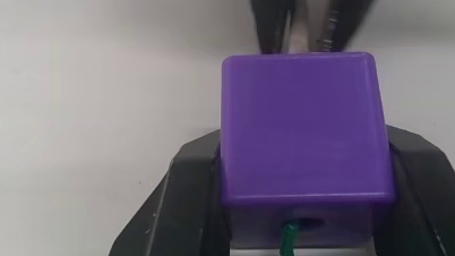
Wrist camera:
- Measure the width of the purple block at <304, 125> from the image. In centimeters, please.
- 2.9 cm
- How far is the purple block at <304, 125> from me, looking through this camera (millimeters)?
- 78 mm
